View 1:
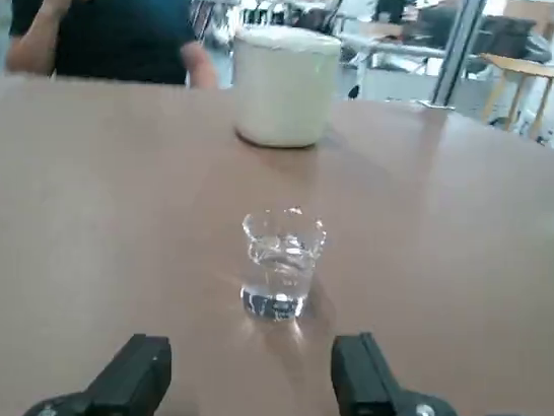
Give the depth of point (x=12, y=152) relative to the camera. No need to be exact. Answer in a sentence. The image puts point (x=12, y=152) at a depth of 42 cm.
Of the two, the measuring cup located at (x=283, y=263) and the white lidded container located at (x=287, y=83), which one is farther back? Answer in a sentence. Between the measuring cup located at (x=283, y=263) and the white lidded container located at (x=287, y=83), the object deeper in the scene is the white lidded container.
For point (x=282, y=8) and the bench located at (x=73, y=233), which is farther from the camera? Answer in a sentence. Of point (x=282, y=8) and the bench located at (x=73, y=233), the more remote from the camera is point (x=282, y=8).
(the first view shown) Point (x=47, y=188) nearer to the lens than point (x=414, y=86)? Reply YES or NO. YES
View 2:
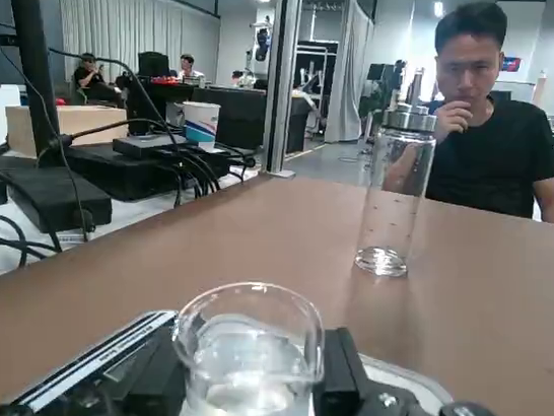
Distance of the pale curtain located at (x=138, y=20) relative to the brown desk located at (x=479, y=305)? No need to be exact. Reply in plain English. Straight-line distance, the brown desk located at (x=479, y=305) to the pale curtain located at (x=138, y=20): 670 cm.
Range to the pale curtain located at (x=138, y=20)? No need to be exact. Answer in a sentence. The camera sees the pale curtain located at (x=138, y=20) at a depth of 596 cm.
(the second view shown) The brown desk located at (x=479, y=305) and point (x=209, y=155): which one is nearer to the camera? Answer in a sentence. Of the brown desk located at (x=479, y=305) and point (x=209, y=155), the lower depth value goes to the brown desk located at (x=479, y=305).
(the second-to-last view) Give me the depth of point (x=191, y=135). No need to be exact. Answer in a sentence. From where the picture was taken, point (x=191, y=135) is about 53 cm away.
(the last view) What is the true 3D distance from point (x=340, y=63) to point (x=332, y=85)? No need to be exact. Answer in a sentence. The distance from point (x=340, y=63) to point (x=332, y=85) is 35 cm.
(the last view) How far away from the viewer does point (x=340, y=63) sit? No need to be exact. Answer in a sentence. The distance between the lens and point (x=340, y=63) is 606 cm.
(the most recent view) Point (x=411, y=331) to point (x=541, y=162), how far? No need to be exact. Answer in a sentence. The real-world distance between point (x=411, y=331) and point (x=541, y=162) is approximately 109 cm.
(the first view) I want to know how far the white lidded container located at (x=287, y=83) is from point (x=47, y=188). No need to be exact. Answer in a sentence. Taking depth into account, the white lidded container located at (x=287, y=83) and point (x=47, y=188) are 28 cm apart.
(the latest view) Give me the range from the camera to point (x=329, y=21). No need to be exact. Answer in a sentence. In camera coordinates, point (x=329, y=21) has a depth of 605 cm.
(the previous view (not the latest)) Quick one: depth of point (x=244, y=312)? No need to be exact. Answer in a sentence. Measured from the camera, point (x=244, y=312) is 25 cm away.
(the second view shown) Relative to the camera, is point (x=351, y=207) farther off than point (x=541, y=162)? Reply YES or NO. NO
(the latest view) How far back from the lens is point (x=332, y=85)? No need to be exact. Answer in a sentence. From where the picture was taken, point (x=332, y=85) is about 622 cm away.
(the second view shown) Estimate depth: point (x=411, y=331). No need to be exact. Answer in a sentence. The distance between the camera and point (x=411, y=331) comes out to 32 cm.
